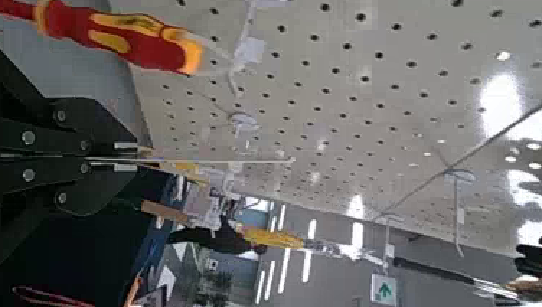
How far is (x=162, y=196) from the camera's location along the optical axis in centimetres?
169.7

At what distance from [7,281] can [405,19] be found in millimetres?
1775

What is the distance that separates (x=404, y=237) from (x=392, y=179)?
339.6 cm

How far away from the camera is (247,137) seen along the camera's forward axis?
0.42 metres

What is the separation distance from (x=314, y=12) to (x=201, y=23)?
10.1 cm

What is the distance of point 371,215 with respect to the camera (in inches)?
22.27

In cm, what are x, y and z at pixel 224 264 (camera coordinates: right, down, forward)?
(-80.5, 190.6, 529.1)

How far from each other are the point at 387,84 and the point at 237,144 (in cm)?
21.7

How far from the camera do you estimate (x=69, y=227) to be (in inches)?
58.21

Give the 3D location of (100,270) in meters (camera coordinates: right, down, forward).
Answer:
(-0.783, 0.536, 1.395)

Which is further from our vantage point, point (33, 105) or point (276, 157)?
point (276, 157)

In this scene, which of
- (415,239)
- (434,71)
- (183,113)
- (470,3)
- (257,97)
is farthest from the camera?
(415,239)

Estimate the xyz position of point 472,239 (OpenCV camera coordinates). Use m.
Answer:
(0.365, 0.158, 0.569)

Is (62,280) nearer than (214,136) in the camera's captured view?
No

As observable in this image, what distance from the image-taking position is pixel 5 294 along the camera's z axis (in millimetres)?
1289

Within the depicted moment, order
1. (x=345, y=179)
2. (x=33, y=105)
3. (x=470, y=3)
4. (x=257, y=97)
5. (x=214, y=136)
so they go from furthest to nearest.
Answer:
(x=345, y=179) > (x=214, y=136) > (x=257, y=97) > (x=470, y=3) > (x=33, y=105)

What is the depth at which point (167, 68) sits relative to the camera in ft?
0.65

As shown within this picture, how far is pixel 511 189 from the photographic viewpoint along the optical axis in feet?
1.33

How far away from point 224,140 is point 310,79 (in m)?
0.17

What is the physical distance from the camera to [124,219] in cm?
154.7

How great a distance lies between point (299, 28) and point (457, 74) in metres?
0.14

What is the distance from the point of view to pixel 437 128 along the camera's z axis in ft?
1.10

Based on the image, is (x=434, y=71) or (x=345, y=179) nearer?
(x=434, y=71)
